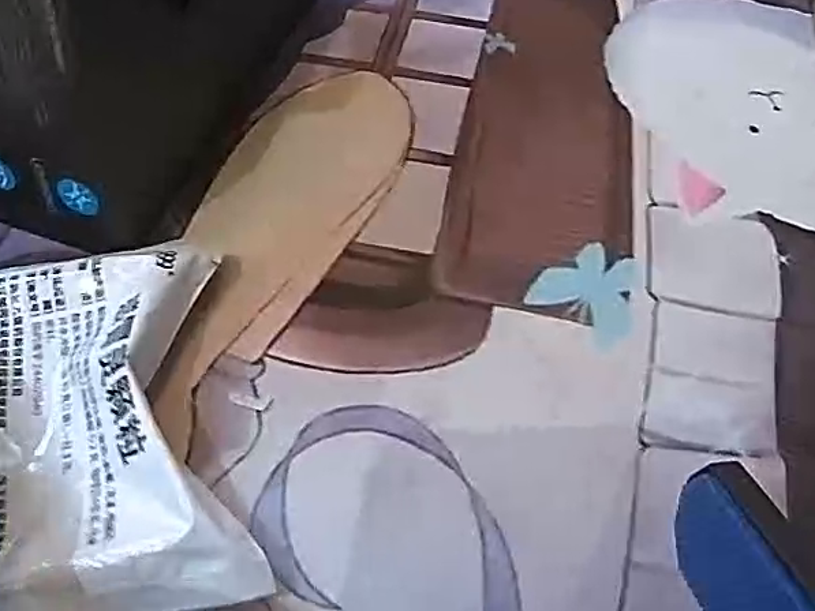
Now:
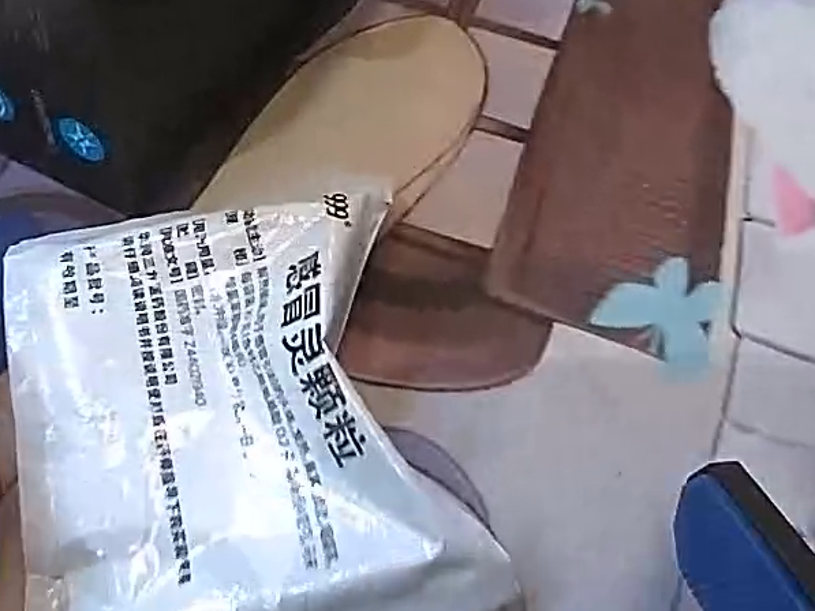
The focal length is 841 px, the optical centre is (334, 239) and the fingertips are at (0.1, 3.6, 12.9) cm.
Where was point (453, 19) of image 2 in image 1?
[378, 72]
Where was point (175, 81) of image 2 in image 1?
[154, 141]
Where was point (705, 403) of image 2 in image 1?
[633, 356]
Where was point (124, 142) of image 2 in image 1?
[116, 194]
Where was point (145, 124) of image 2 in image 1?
[133, 178]
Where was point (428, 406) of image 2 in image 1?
[394, 385]
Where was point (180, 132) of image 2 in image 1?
[159, 188]
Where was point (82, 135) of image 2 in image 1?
[78, 193]
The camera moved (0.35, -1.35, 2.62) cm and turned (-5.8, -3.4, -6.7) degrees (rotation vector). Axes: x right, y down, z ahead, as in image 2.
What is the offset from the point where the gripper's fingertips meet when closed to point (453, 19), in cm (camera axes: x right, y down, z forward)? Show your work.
In image 1: (378, 72)
Lens distortion: too large to triangulate
Depth by eye: about 19.0 cm
Right of the camera: about 2.8 cm
Down from the camera: about -5.1 cm
From the fingertips = (right, down, depth) - fingertips = (2.8, -5.1, 19.0) - (0.1, 3.6, 12.9) = (2.7, -8.7, 6.1) cm
Between the fingers? no
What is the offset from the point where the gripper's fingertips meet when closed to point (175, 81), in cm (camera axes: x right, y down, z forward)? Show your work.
In image 1: (154, 141)
Lens distortion: small
Corrected for the turn = (154, 141) rotated by (5.8, 3.4, 6.7) degrees = (220, 37)
Parallax in x = 220 - 175 = 45 px
Pixels from centre = 220 - 334 = -114 px
Depth = (focal length * move right - pixels from centre * move ahead) / parallax = (841 * 0.35 - (-114) * 2.62) / 45 = (294.35 - (-298.68)) / 45 = 593.03 / 45 = 13.2 cm
Right of the camera = (x - centre x) * depth / focal length = (175 - 334) * 13.2 / 841 = -2.5 cm
Down from the camera = (y - centre y) * depth / focal length = (81 - 239) * 13.2 / 841 = -2.5 cm
From the fingertips = (right, down, depth) - fingertips = (-2.5, -2.5, 13.2) - (0.1, 3.6, 12.9) = (-2.6, -6.1, 0.3) cm
Between the fingers? no
